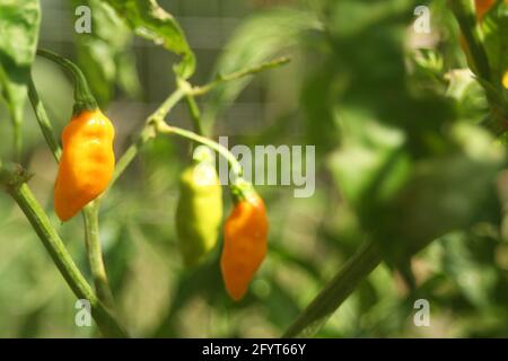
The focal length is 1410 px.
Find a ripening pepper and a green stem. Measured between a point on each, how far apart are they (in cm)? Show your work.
Ripening pepper: at (82, 149), depth ≈ 55.4 cm
Green stem: at (64, 260), depth ≈ 55.6 cm
Difference across the image ≈ 4.4 cm
Depth difference = 55.6 - 55.4 = 0.2 cm
Total distance = sqrt(difference across the image^2 + depth difference^2) = sqrt(4.4^2 + 0.2^2) = 4.4 cm
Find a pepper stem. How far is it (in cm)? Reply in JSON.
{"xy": [79, 82], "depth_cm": 58.0}
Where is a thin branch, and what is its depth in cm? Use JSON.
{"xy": [96, 254], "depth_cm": 57.7}
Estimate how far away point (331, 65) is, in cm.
41.3
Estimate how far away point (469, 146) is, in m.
0.406
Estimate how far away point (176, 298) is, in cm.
83.3
